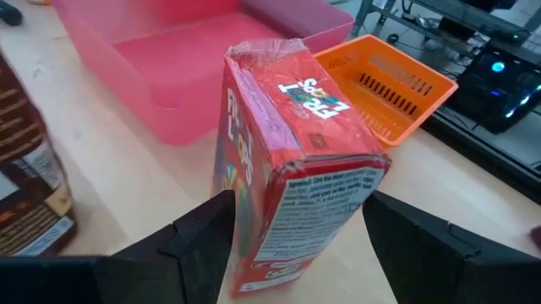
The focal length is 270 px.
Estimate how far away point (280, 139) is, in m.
0.078
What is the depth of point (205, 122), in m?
0.228
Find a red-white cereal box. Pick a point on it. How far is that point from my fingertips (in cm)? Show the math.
Where the fingertips would meet: pixel (298, 199), depth ≈ 10.9 cm
Red-white cereal box: pixel (292, 160), depth ≈ 7.4 cm
Forward = object depth - fingertip depth = 7.4 - 10.9 = -3.5 cm
Right of the fingertips ≈ -0.5 cm
Down from the fingertips ≈ -1.6 cm
Straight-line distance = √(forward² + right² + down²) = √((-3.5)² + (-0.5)² + (-1.6)²) = 3.9 cm
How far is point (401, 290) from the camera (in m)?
0.081
